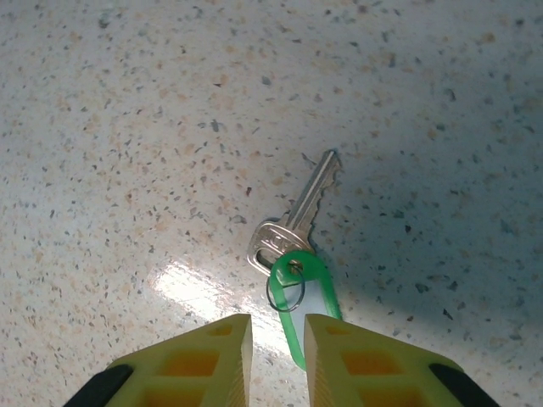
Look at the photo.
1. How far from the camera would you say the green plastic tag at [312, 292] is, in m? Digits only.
0.125
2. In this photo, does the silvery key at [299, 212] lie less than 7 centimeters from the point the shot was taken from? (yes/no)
No
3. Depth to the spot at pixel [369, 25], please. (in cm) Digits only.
11.3
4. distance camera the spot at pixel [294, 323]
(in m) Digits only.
0.128
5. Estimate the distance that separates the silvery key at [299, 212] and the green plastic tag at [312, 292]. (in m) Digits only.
0.031
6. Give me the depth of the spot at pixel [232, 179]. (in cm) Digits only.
13.2
